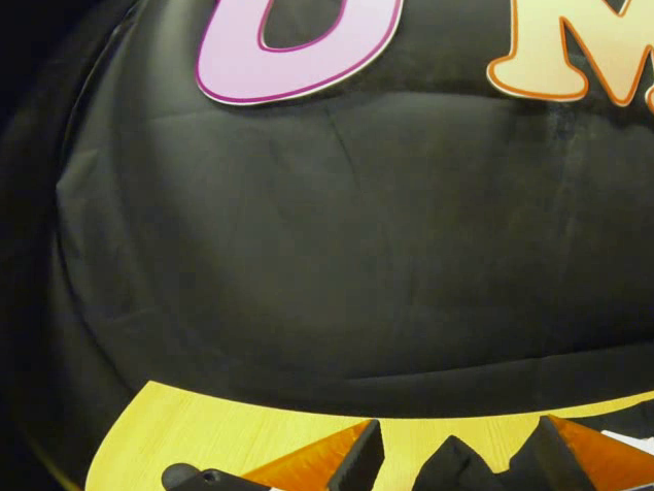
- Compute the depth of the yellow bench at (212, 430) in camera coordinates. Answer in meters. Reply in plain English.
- The yellow bench at (212, 430) is at a depth of 0.277 m.
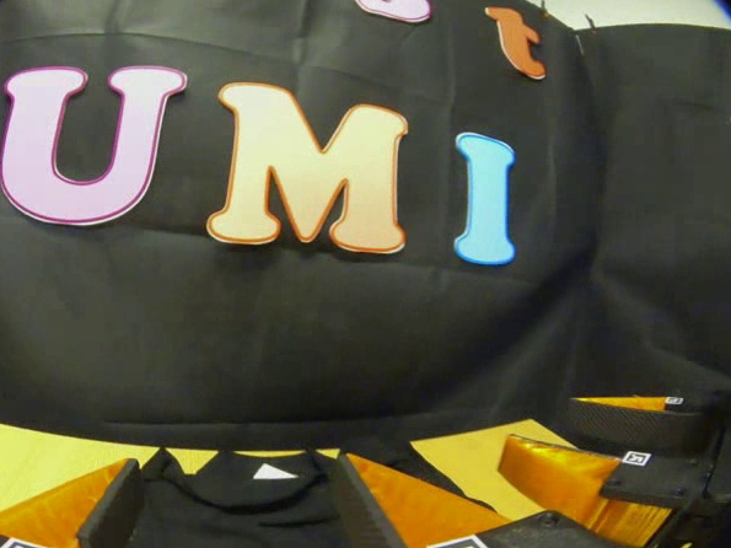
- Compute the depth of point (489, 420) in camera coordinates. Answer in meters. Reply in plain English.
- Point (489, 420) is at a depth of 0.841 m.
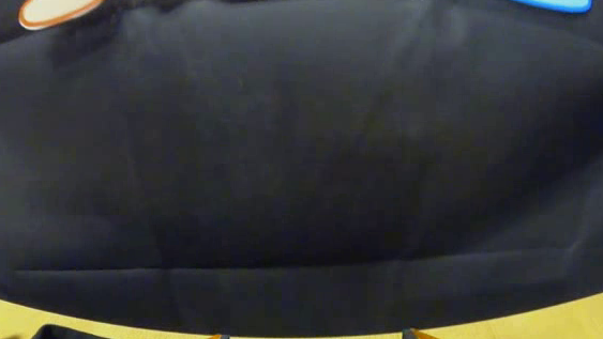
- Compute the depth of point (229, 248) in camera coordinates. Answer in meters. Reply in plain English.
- Point (229, 248) is at a depth of 0.402 m.
